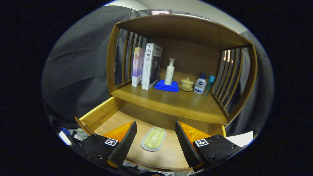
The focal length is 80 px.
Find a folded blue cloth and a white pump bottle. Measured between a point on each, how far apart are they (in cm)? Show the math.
Folded blue cloth: pixel (167, 86), depth ≈ 41.9 cm
White pump bottle: pixel (169, 72), depth ≈ 43.9 cm
Offset in the image plane ≈ 9.5 cm
Depth offset = 43.9 − 41.9 = 2.0 cm
Total distance = √(offset in the image plane² + depth offset²) = √(9.5² + 2.0²) = 9.7 cm
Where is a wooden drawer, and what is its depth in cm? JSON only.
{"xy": [102, 115], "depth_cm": 25.5}
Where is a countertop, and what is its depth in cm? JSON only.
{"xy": [176, 103], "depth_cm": 31.3}
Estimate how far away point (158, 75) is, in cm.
49.3
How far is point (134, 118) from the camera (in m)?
0.340
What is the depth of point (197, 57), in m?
0.433
